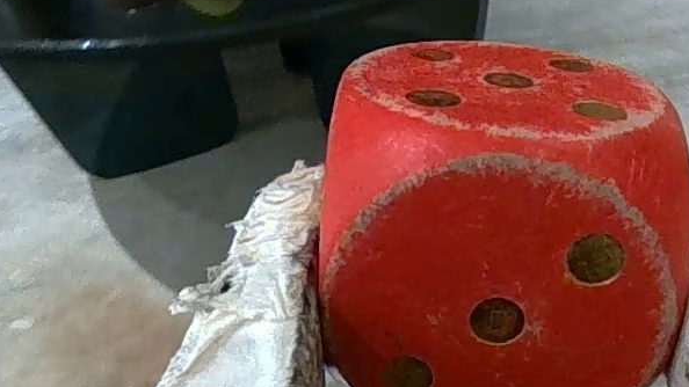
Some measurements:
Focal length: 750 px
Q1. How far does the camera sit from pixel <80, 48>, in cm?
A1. 59 centimeters

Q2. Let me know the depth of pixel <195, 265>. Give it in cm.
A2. 99 centimeters

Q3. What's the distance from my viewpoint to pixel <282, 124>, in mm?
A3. 1194 millimeters

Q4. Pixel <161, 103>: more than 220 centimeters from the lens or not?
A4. no

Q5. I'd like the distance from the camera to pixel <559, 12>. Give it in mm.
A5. 1341 millimeters

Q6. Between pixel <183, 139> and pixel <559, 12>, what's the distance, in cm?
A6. 70 centimeters

